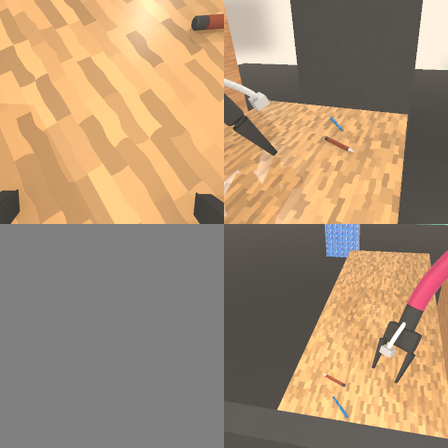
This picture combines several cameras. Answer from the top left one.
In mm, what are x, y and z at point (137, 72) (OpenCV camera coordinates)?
(18, -29, 132)

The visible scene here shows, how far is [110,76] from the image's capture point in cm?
12.9

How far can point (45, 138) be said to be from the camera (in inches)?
4.27

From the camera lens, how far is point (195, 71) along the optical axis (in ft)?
0.44

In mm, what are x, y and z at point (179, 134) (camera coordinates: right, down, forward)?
(42, 14, 114)

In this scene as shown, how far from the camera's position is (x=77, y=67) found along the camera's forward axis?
0.13 m

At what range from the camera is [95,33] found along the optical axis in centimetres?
14.5

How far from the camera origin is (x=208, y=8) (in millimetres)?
163

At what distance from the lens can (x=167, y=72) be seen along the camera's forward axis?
0.436ft

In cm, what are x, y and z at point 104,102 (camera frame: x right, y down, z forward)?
(-0.5, -0.6, 12.1)

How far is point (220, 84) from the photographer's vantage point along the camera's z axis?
0.430 ft

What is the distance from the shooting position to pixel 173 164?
106 millimetres

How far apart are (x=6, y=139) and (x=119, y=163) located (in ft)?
0.23
